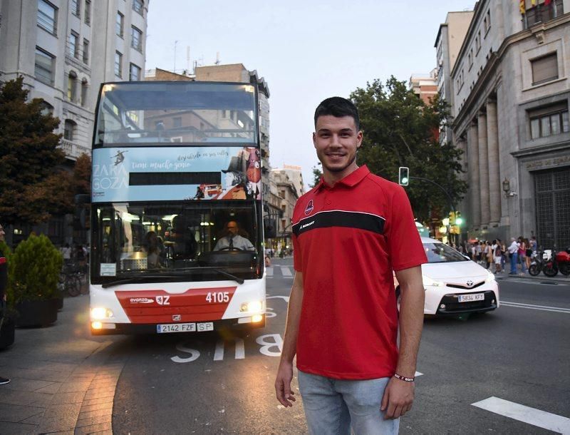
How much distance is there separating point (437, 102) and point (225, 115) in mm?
35298

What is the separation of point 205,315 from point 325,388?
447cm

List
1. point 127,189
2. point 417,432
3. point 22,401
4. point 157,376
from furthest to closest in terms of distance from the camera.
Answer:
point 127,189, point 157,376, point 22,401, point 417,432

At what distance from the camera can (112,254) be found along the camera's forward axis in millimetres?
6293

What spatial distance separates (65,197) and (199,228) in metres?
16.5

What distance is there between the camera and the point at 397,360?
1787 mm

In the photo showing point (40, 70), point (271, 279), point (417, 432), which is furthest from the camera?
point (40, 70)

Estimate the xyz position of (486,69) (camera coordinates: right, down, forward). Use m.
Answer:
(15.01, -11.03, 32.75)

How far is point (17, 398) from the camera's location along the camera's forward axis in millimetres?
4535

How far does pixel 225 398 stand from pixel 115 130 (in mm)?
4373

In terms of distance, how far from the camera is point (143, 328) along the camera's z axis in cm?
606

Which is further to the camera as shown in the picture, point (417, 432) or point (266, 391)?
point (266, 391)

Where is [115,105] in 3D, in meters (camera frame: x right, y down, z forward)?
(-2.70, -1.78, 6.98)

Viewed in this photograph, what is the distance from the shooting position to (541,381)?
4758 millimetres

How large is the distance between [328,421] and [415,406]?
2.59 m

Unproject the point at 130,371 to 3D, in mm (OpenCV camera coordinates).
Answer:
(-1973, 1973, 5617)

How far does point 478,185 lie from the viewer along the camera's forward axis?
131ft

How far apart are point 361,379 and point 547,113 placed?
30283mm

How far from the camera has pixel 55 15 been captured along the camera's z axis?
26703mm

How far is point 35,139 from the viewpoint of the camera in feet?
59.1

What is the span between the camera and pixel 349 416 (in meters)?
2.00

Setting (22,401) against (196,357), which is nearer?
(22,401)

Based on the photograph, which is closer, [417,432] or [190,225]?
[417,432]
